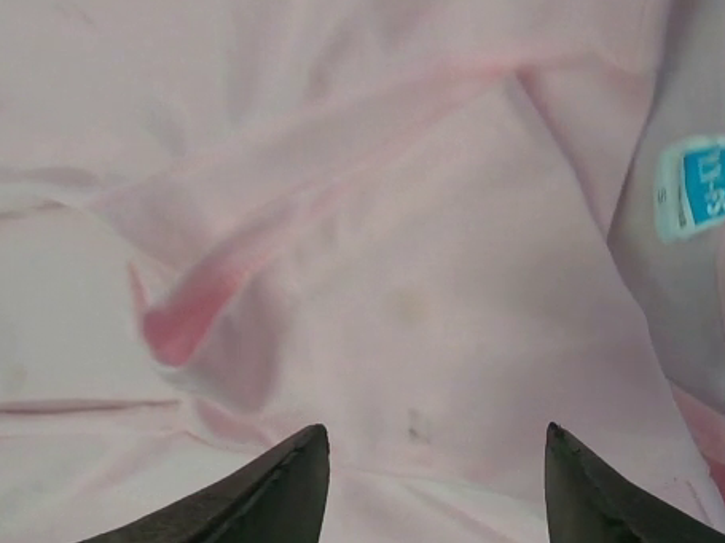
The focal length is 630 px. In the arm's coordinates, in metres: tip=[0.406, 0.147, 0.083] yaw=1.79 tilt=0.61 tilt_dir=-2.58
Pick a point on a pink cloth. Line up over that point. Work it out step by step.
Pink cloth: at (352, 191)
Spot straight below the gripper: (487, 363)
Offset right in the image ~ -0.043 m
Offset up in the image ~ 0.055 m
Image right, in the arm's axes = (cos(yaw), sin(yaw)) = (cos(1.79), sin(1.79)) = (-0.217, 0.976)
Image up, in the arm's axes = (-sin(yaw), cos(yaw)) = (-0.976, -0.217)
Move = offset right * image right + offset up * image up = -0.043 * (-0.217, 0.976) + 0.055 * (-0.976, -0.217) = (-0.044, -0.054) m
New position = tip + move = (0.406, 0.147) + (-0.044, -0.054) = (0.362, 0.093) m
Distance to move = sqrt((-0.044)**2 + (-0.054)**2) = 0.070 m
Already lined up (within 0.02 m)? 0.070 >= 0.02, so no
